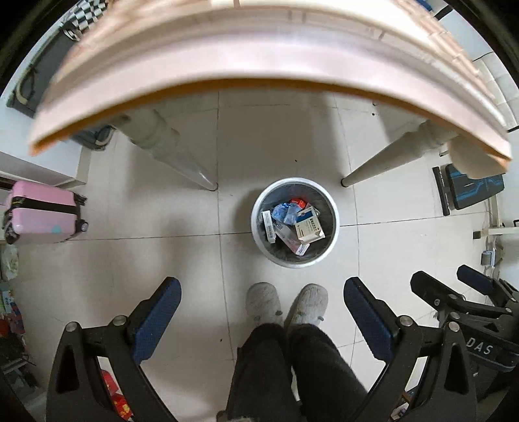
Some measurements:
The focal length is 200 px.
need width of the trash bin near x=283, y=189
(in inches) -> The trash bin near x=283, y=189: about 9.8 in.
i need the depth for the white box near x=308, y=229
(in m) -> 0.568 m.
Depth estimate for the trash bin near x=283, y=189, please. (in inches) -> The depth is 24.0 in.
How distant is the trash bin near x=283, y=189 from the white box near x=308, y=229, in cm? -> It comes to 14.5 cm.
